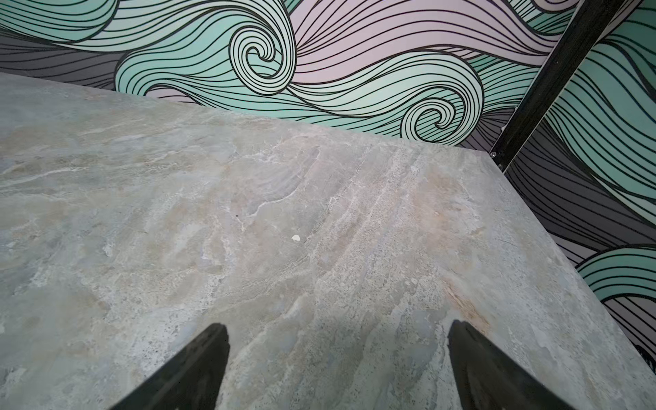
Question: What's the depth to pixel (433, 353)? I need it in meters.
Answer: approximately 0.177 m

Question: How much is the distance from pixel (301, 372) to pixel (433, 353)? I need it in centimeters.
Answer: approximately 10.1 cm

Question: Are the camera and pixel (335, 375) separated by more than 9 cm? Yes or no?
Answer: yes

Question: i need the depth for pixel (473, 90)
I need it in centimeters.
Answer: approximately 39.9 cm

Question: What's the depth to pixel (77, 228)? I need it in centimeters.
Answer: approximately 20.6 cm

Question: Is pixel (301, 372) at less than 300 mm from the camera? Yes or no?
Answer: yes

